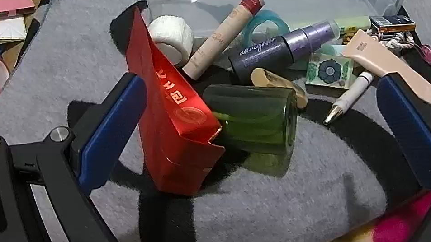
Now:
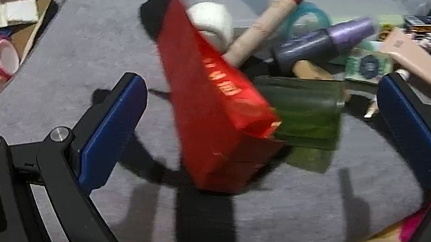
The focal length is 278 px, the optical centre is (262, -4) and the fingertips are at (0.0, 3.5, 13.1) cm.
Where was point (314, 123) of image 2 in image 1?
[267, 129]
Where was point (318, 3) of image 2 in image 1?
[276, 10]
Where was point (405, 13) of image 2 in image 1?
[374, 14]
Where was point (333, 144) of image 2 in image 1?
[285, 149]
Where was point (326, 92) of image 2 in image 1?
[275, 99]
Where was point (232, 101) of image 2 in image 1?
[178, 110]
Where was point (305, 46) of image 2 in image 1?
[260, 54]
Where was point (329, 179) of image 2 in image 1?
[287, 183]
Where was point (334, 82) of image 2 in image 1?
[284, 89]
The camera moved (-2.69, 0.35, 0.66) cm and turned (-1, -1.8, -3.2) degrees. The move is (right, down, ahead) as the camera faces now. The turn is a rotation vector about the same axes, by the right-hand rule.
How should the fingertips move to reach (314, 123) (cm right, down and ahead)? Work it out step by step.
Same point in image 1: (267, 129)
Lens distortion: too large to triangulate
Depth: about 13.0 cm
Right of the camera: about 2.7 cm
Down from the camera: about 6.5 cm
Offset = (right, down, depth) - fingertips = (2.7, 6.5, 13.0) - (0.0, 3.5, 13.1) = (2.7, 3.0, -0.1) cm
Between the fingers? no
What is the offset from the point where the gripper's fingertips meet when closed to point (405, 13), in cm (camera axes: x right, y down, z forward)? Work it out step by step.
Same point in image 1: (374, 14)
Lens distortion: too large to triangulate
Depth: about 26.8 cm
Right of the camera: about 15.3 cm
Down from the camera: about 1.8 cm
Offset = (right, down, depth) - fingertips = (15.3, 1.8, 26.8) - (0.0, 3.5, 13.1) = (15.3, -1.7, 13.7) cm
Between the fingers? no
